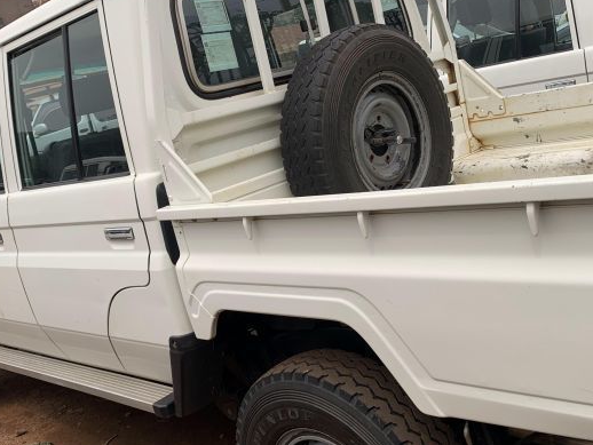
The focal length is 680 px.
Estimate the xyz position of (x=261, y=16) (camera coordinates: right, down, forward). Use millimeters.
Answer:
(-149, -872, 2878)

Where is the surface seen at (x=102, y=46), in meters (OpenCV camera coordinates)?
(-0.75, -0.68, 2.61)

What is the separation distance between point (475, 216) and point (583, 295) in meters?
0.29

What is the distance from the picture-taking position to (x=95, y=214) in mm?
2708

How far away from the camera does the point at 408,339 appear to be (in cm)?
179

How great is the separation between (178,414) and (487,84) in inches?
93.7

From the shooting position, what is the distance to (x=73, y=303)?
2.99 meters

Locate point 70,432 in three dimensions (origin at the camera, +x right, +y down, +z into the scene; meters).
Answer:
(-1.39, 1.30, 4.11)

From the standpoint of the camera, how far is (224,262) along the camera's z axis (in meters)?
2.21

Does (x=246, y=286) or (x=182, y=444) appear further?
(x=182, y=444)

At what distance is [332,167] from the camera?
7.68 ft

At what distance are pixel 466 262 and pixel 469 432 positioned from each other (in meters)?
0.54

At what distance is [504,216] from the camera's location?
1.54m

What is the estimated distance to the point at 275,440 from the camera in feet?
7.47

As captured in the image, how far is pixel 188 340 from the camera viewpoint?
2490 mm

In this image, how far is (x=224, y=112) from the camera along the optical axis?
2584 millimetres

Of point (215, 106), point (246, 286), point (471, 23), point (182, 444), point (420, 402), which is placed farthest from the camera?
point (471, 23)

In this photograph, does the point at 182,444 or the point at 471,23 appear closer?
the point at 182,444

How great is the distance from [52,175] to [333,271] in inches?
65.7

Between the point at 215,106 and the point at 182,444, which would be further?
the point at 182,444

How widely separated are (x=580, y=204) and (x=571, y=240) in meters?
0.08

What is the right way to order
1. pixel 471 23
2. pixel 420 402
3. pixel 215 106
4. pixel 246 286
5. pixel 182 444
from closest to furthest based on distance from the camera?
pixel 420 402
pixel 246 286
pixel 215 106
pixel 182 444
pixel 471 23

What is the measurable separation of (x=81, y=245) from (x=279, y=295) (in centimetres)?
116
